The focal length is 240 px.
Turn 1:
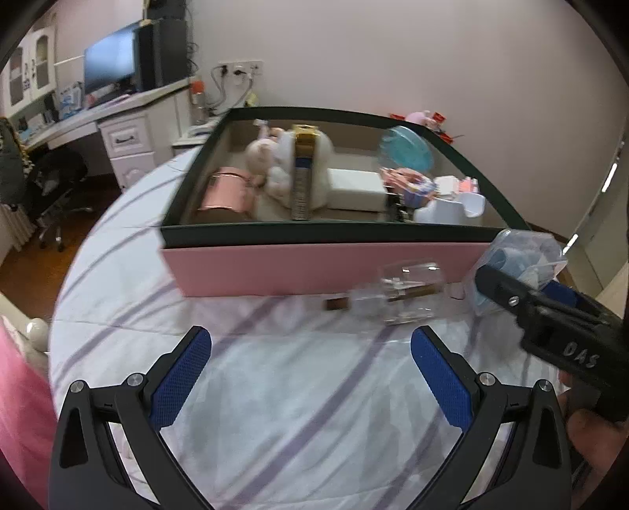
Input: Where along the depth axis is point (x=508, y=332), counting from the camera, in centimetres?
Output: 14.1 centimetres
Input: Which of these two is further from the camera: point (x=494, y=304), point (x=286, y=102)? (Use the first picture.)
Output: point (x=286, y=102)
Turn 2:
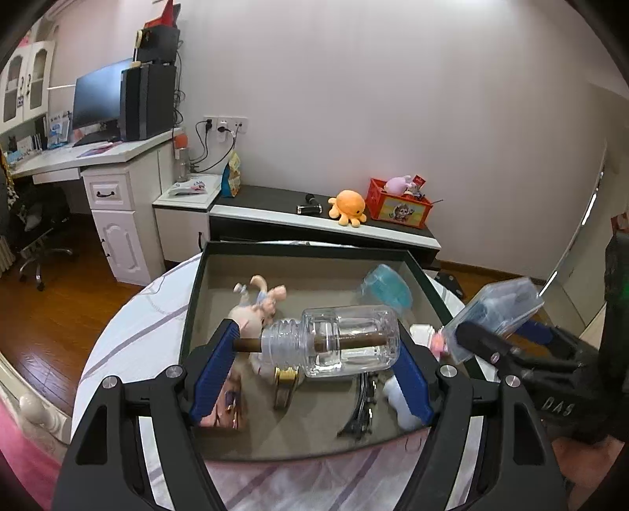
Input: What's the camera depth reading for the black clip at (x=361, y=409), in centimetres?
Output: 18.8 centimetres
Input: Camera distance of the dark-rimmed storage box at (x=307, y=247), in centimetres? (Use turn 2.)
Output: 30.1 centimetres
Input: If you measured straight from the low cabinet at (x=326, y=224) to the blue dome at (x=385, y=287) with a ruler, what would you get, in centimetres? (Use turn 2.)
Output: 83.5 centimetres
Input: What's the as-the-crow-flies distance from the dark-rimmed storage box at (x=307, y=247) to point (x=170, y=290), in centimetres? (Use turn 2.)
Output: 18.4 centimetres
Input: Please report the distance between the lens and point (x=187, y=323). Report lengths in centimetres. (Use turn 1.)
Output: 13.0 centimetres
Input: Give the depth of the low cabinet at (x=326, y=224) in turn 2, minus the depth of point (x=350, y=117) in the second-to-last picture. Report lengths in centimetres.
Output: 81.4 centimetres
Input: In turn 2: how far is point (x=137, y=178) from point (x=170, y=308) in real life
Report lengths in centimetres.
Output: 87.2 centimetres
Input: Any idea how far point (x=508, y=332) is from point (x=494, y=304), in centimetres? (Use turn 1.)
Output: 5.9 centimetres
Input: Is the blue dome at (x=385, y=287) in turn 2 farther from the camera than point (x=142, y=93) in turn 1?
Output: no
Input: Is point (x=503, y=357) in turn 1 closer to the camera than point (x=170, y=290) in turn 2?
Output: yes
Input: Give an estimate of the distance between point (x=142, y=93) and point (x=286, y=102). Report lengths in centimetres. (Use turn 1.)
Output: 76.6 centimetres
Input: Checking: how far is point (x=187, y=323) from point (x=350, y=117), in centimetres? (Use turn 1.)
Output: 29.9 centimetres
